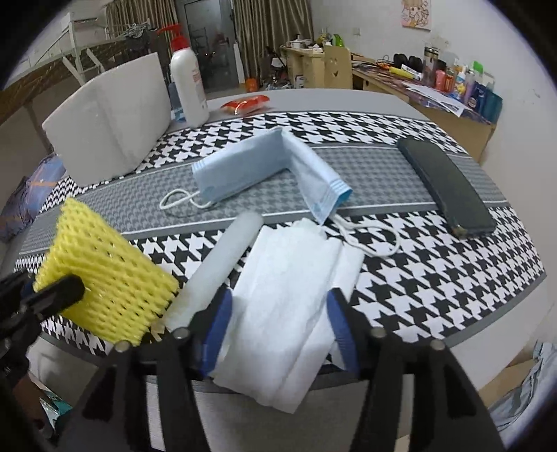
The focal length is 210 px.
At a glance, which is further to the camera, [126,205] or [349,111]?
[349,111]

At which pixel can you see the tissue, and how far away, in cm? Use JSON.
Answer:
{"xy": [289, 296], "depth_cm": 12.6}

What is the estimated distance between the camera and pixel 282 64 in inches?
86.79

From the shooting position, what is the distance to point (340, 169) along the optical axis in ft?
0.691

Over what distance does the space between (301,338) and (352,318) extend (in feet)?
0.125

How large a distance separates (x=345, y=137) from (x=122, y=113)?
31.2 centimetres

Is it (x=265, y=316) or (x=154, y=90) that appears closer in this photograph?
(x=265, y=316)

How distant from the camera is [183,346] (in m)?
0.069

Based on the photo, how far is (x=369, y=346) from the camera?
0.071 m

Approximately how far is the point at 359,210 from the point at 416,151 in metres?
0.138

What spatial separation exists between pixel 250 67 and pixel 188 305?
3.763 m

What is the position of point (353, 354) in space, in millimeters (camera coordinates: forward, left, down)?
(70, -29, 45)

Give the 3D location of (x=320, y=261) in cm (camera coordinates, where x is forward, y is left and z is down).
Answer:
(13.9, -2.7, 1.6)

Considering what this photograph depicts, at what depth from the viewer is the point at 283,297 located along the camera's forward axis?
126 millimetres

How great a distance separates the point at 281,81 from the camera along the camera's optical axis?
200.9cm

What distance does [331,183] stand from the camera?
15.0 cm

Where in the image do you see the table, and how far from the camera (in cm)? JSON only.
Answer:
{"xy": [435, 278], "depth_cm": 13.1}

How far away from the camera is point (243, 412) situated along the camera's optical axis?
9.2 centimetres

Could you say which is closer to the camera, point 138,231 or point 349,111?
point 138,231
